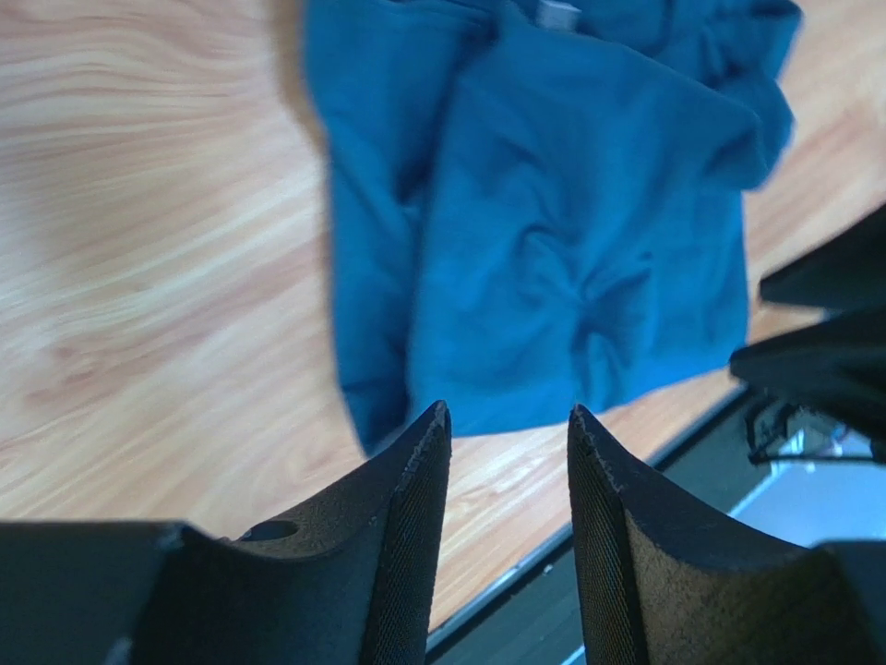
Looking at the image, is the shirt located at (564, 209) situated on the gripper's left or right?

Right

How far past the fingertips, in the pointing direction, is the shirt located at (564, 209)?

Approximately 12.9 centimeters

